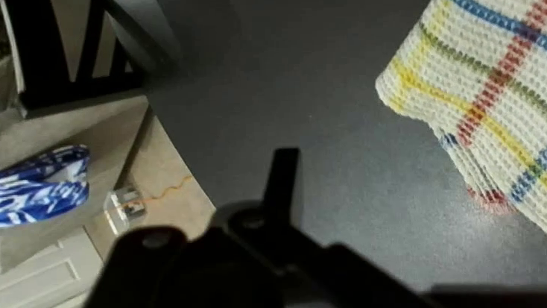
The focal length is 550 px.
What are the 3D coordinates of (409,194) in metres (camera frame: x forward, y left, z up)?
(0.370, -0.093, -0.028)

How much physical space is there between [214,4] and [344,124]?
183 mm

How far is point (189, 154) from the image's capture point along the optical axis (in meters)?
0.659

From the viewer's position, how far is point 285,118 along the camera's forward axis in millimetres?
465

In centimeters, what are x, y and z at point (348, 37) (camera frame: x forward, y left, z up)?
(36.6, -5.1, 7.9)

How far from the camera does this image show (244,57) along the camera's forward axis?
487mm

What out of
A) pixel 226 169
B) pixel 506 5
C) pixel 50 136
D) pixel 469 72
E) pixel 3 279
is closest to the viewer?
pixel 506 5

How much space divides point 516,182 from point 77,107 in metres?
0.535

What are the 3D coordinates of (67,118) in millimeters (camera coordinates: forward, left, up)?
(2046, 716, 128)

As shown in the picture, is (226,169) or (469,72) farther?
(226,169)

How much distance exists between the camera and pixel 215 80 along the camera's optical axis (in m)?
0.546

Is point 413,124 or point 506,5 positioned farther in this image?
point 413,124

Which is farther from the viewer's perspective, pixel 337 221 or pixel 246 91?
pixel 246 91

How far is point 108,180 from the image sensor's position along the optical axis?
308.3cm

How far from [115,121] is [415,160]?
2.204m

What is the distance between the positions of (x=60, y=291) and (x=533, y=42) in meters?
4.368

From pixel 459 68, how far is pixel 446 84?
1.4cm

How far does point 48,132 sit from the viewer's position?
2.064 m

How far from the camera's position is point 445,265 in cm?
36.4

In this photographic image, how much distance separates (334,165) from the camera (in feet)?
1.409

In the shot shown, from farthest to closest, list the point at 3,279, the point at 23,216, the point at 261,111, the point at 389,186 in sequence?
the point at 3,279 > the point at 23,216 > the point at 261,111 > the point at 389,186

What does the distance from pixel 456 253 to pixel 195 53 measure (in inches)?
13.16

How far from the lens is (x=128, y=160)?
3.327 m
